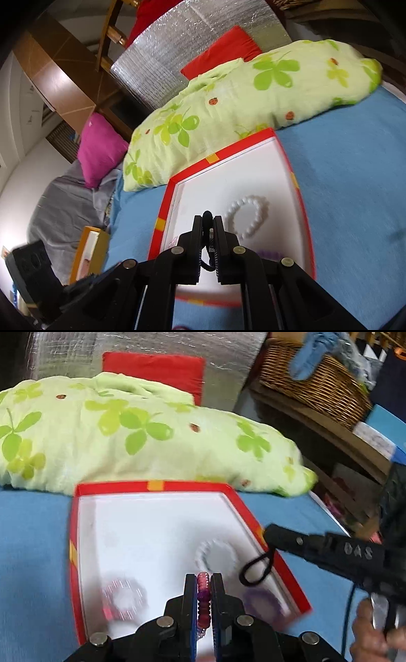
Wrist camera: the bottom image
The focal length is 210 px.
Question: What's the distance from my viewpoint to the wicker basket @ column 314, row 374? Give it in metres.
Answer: 0.565m

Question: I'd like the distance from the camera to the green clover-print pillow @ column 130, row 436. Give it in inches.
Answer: 11.9in

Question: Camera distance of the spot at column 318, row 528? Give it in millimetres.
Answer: 461mm

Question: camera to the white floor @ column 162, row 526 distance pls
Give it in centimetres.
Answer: 29.4cm

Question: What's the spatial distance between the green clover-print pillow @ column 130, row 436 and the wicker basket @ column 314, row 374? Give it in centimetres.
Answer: 64.5cm

